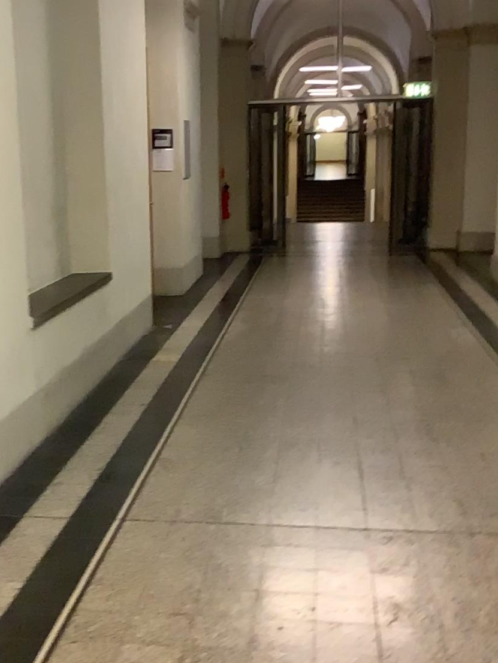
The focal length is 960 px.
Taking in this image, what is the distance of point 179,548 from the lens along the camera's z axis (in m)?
3.72

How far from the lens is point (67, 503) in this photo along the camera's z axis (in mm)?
4192

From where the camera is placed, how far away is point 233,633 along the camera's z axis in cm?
307

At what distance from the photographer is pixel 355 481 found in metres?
4.49

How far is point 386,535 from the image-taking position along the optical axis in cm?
387
